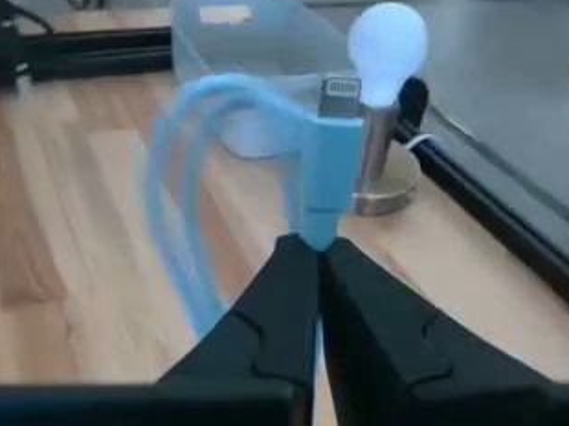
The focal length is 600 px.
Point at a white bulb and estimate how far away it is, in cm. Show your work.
Location: (388, 33)
Opposite edges: (388, 4), (388, 107)
Span in pixels = 107 − 4 = 103 px
Real span ≈ 7.7 cm
Depth = focal length × real span / span in pixels = 600 × 7.7 / 103 = 44.9 cm
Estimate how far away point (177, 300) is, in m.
0.381
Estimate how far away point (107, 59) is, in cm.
62.1
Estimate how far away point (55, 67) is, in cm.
59.7
